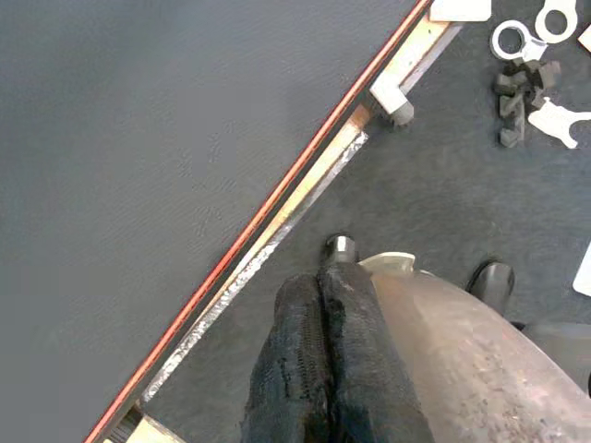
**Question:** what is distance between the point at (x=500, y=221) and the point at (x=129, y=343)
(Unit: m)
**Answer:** 0.663

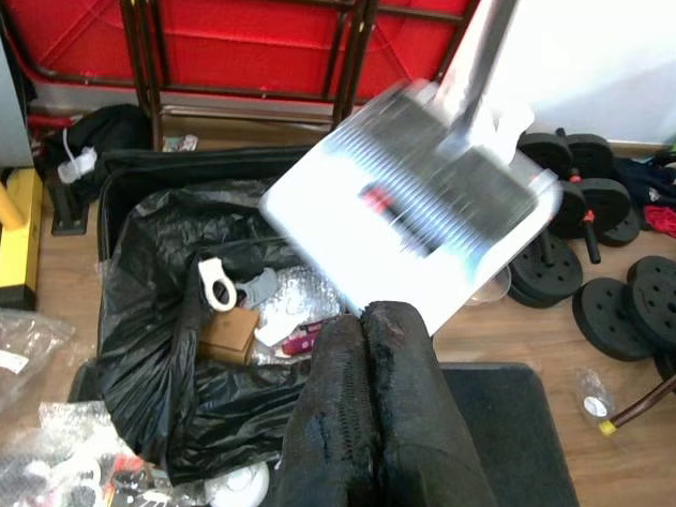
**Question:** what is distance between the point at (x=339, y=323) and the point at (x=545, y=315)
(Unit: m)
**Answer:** 1.119

